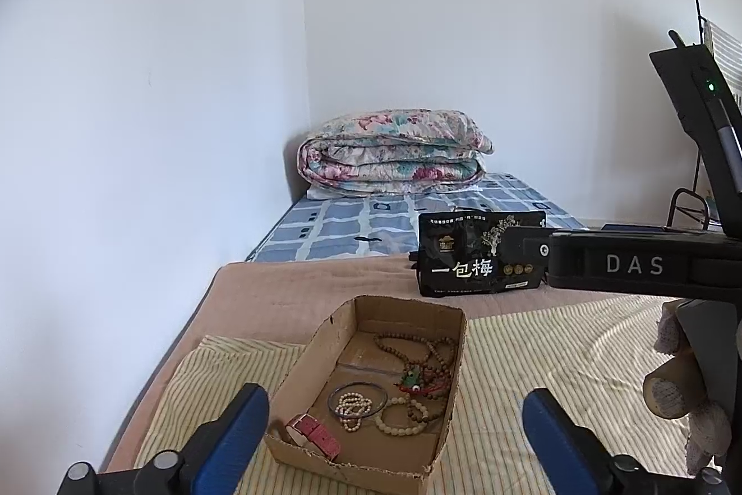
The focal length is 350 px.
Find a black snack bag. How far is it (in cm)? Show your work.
Position in the image: (481, 261)
Endpoints: (478, 211), (478, 293)
Size in the image = 293 - 211 = 82 px
True size: about 14.4 cm
Depth = focal length * true size / size in the image = 350 * 14.4 / 82 = 61.5 cm
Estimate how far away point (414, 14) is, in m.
1.29
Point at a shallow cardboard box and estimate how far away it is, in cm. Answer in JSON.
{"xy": [305, 362], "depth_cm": 38.5}
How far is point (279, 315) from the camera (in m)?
0.57
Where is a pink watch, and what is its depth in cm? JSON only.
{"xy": [316, 435], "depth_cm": 29.0}
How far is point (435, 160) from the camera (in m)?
1.25
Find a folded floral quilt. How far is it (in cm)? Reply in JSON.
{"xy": [391, 154], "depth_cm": 122.7}
